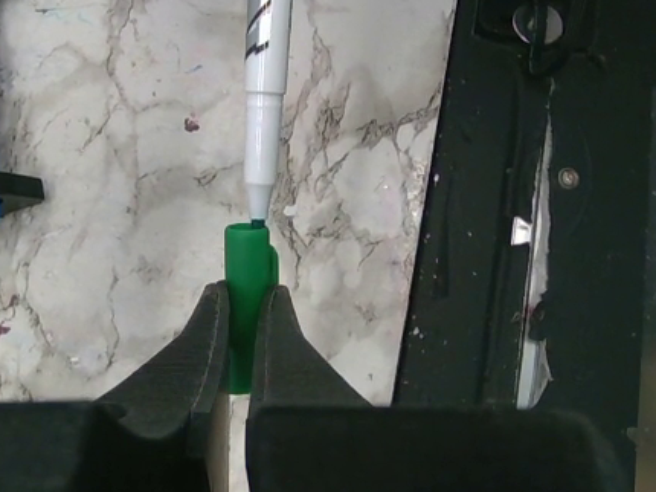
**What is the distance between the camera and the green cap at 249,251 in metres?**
0.14

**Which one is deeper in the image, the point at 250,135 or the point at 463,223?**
point at 463,223

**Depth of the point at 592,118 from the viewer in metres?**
0.36

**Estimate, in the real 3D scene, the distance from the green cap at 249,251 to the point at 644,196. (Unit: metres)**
0.29

